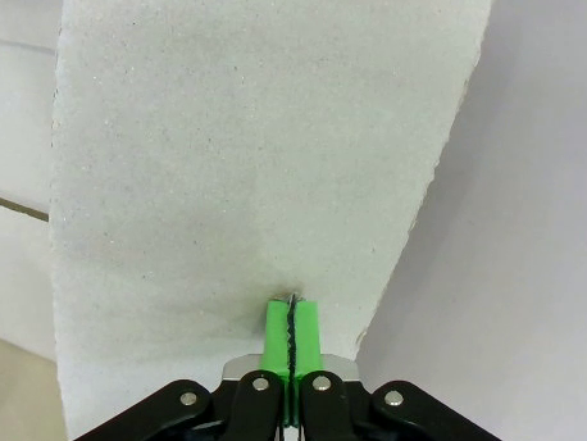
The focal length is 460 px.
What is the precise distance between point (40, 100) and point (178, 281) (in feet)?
0.47

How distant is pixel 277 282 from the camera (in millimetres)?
136

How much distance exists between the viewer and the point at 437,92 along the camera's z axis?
11.2 cm

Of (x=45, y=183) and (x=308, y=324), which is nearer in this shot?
(x=308, y=324)

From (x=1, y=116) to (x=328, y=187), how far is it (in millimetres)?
192

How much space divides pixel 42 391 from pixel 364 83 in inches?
11.28

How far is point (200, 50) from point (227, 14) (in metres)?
0.01

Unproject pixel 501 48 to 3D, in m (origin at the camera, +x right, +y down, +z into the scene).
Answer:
(0.092, -0.074, 0.179)

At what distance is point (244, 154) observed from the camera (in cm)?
11.4

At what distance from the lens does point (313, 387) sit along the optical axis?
3.97 inches

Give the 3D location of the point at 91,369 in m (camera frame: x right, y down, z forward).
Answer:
(-0.069, 0.053, 0.145)

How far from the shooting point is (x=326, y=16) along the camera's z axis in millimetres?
99

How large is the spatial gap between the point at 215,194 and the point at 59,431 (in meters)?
0.23

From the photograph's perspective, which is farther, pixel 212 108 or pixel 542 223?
pixel 542 223

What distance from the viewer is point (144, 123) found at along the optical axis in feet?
0.34

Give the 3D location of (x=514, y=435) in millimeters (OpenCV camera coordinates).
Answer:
(166, 160, 293)

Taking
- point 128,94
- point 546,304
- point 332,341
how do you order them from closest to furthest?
point 128,94
point 332,341
point 546,304

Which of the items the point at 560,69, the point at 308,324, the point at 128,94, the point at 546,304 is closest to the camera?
the point at 128,94

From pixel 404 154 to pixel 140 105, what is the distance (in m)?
0.07

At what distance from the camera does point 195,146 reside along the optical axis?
11.1 cm

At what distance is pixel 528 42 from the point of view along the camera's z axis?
0.579 ft

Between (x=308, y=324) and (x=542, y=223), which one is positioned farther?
(x=542, y=223)

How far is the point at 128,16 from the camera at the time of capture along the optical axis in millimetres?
91
